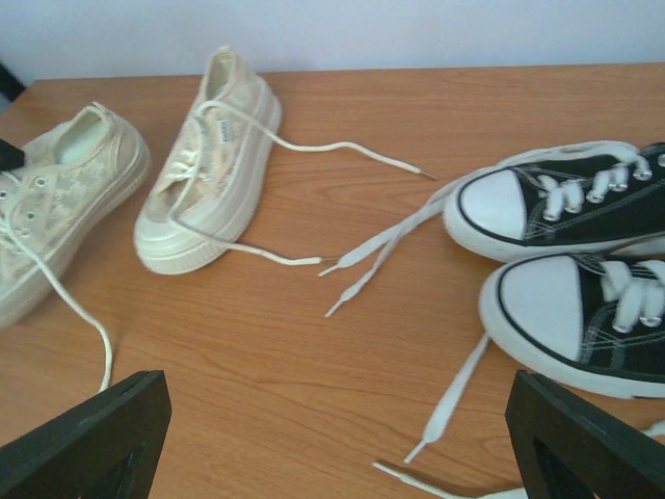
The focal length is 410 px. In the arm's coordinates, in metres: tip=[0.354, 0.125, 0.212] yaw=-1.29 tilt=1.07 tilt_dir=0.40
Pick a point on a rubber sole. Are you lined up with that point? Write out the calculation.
Rubber sole: pixel (511, 342)
Spot straight below the gripper: (403, 478)
Gap right in the image ~ 0.077 m
Gap up in the image ~ 0.075 m
Image right, in the arm's axes = (cos(yaw), sin(yaw)) = (cos(-1.29), sin(-1.29)) = (0.277, -0.961)
Image up, in the arm's axes = (-sin(yaw), cos(yaw)) = (0.961, 0.277)
Move = gap right * image right + gap up * image up = 0.077 * (0.277, -0.961) + 0.075 * (0.961, 0.277) = (0.093, -0.053) m
Goal = tip + move = (0.354, 0.125) + (0.093, -0.053) = (0.447, 0.072) m
Length of the move = sqrt(0.093**2 + (-0.053)**2) = 0.107 m
Lined up (within 0.02 m)? 0.107 >= 0.02, so no
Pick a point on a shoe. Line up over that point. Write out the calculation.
Shoe: pixel (84, 166)
Spot straight below the gripper: (403, 478)
Gap right in the image ~ -0.265 m
Gap up in the image ~ 0.244 m
Image right, in the arm's axes = (cos(yaw), sin(yaw)) = (cos(-1.29), sin(-1.29)) = (0.277, -0.961)
Image up, in the arm's axes = (-sin(yaw), cos(yaw)) = (0.961, 0.277)
Move = gap right * image right + gap up * image up = -0.265 * (0.277, -0.961) + 0.244 * (0.961, 0.277) = (0.161, 0.322) m
Goal = tip + move = (0.354, 0.125) + (0.161, 0.322) = (0.515, 0.447) m
Length of the move = sqrt(0.161**2 + 0.322**2) = 0.360 m
Lined up before moving (within 0.02 m)? 0.360 >= 0.02, so no
